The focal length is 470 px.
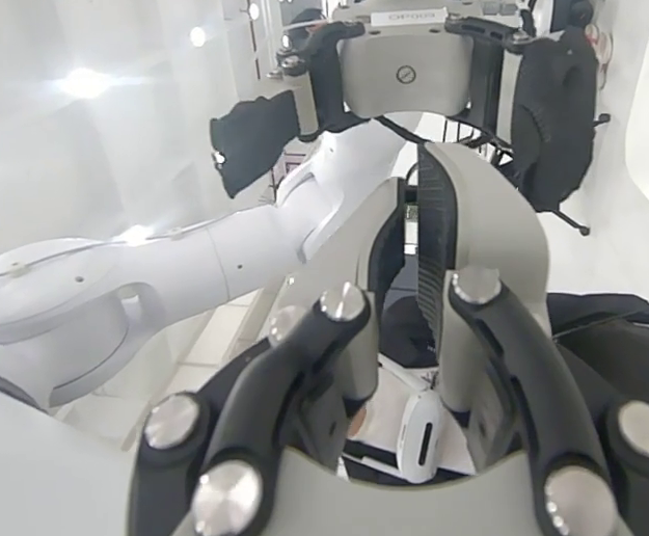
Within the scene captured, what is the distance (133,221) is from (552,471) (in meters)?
5.589

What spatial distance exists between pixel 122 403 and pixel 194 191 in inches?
97.54

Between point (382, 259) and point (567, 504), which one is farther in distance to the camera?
point (382, 259)

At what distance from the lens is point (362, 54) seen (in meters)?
0.178

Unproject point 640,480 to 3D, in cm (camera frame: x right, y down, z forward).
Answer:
(4.3, 2.8, 6.2)

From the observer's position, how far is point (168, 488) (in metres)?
0.070

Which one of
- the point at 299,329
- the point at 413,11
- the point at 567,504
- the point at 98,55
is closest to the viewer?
the point at 567,504

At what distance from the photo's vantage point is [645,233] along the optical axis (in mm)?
1775

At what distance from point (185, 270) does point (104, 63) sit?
4.955 m

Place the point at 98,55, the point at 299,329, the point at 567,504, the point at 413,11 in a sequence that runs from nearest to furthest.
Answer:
the point at 567,504, the point at 299,329, the point at 413,11, the point at 98,55

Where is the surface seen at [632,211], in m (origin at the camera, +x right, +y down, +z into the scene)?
(1.404, -0.246, 1.880)

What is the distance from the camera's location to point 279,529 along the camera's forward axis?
0.215ft

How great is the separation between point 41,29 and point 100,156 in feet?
3.882

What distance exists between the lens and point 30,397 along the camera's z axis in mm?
435

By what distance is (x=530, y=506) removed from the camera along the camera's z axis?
6.2 cm

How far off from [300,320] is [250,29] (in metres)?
7.061

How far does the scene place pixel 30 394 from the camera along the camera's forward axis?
1.454 feet

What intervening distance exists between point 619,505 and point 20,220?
5005 mm

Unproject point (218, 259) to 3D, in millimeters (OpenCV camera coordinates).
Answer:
(-99, -15, 491)

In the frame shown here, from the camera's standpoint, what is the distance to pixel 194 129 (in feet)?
18.686

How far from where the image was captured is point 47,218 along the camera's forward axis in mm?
4548

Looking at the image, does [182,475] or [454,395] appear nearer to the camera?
[182,475]

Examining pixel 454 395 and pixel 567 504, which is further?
pixel 454 395
